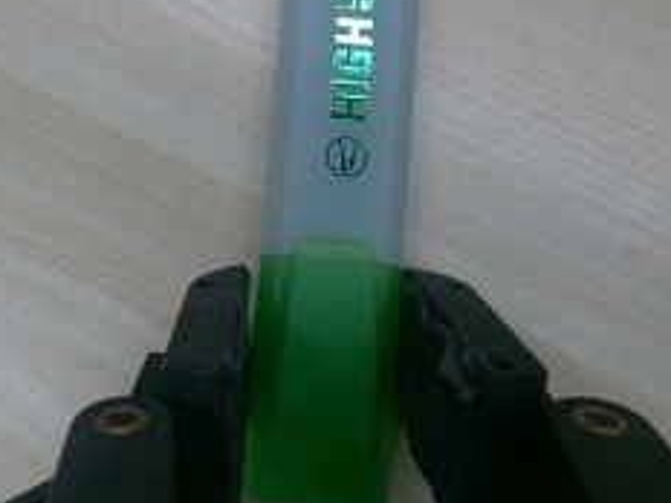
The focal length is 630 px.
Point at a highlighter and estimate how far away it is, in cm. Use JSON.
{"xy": [325, 409], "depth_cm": 9.0}
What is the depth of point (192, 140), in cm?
12.2
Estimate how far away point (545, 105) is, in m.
0.123
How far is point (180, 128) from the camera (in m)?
0.122
